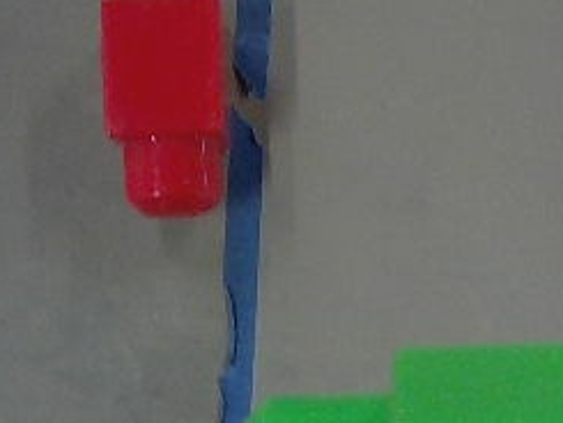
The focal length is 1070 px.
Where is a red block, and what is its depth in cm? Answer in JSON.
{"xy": [164, 79], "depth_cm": 28.2}
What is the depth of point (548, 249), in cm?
32.2
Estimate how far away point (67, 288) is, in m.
0.309
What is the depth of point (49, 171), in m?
0.310
